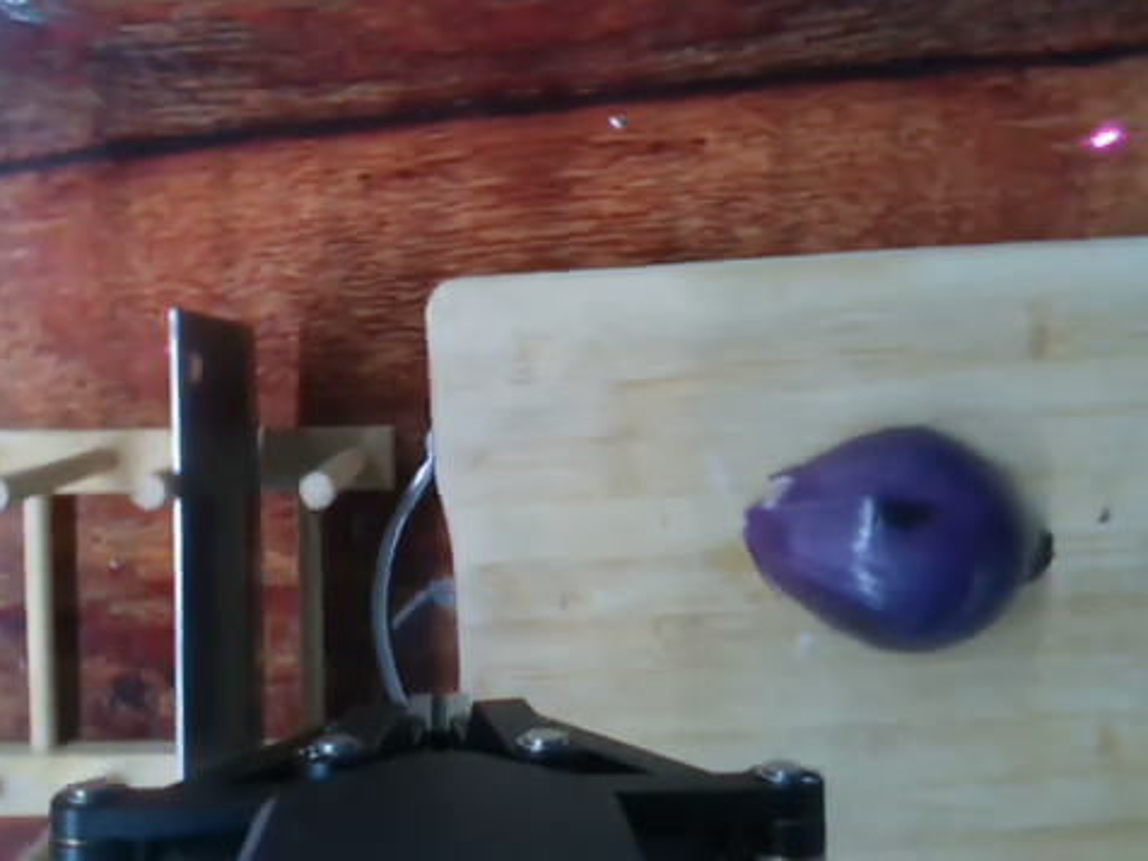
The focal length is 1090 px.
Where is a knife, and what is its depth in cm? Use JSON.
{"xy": [215, 524], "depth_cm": 32.0}
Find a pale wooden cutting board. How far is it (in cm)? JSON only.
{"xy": [649, 428], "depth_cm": 37.0}
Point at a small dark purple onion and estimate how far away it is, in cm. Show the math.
Position in the image: (898, 536)
Endpoints: (818, 456), (981, 627)
Apparent size = √((981 - 818)² + (627 - 456)²) = 236 px
Physical size ≈ 7.4 cm
Distance from the camera = focal length · physical size / apparent size = 1090 · 7.4 / 236 = 34.2 cm
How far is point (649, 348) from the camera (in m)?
0.369
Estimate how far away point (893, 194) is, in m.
0.383
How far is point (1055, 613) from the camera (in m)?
0.370
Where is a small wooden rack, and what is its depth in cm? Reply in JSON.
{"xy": [44, 476], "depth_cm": 30.9}
